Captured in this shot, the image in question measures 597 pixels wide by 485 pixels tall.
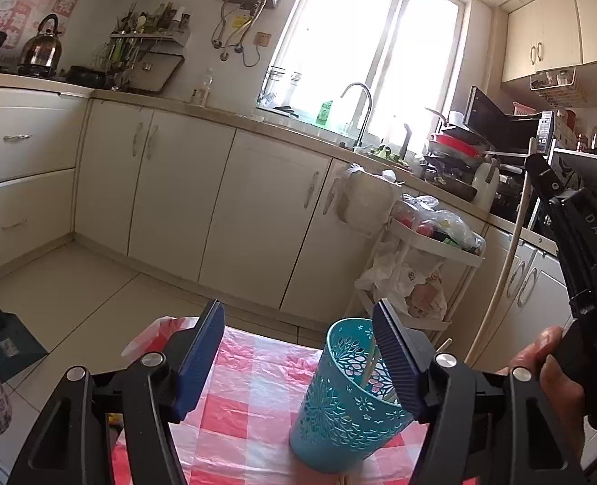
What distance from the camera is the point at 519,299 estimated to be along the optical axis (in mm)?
750

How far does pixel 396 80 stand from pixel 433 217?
1.143m

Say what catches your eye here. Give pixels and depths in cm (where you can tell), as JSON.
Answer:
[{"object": "teal openwork basket", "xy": [344, 410], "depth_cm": 20.9}, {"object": "white trolley", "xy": [445, 251], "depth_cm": 80.6}, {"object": "chopstick", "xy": [370, 363]}, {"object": "sink counter", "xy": [280, 131], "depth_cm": 96.6}, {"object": "red-and-white checked tablecloth", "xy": [244, 438], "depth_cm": 26.5}]

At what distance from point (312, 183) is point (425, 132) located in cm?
94.9

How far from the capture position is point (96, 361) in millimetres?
653

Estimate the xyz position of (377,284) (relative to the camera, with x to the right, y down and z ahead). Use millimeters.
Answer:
(258, 136, 888)

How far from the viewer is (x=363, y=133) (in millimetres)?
1413

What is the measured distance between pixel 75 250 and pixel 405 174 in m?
1.541

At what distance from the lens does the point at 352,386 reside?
0.201m

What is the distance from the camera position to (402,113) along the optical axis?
4.918 ft

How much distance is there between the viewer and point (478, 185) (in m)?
1.146

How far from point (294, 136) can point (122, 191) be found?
2.527 ft

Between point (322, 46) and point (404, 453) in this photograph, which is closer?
point (404, 453)

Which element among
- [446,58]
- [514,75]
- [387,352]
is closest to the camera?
[387,352]

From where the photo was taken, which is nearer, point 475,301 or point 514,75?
point 475,301

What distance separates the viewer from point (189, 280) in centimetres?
116.6

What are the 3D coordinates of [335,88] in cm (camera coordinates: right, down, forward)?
(22.2, -90.7, 147.4)

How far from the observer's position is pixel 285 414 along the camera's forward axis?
31.9 cm
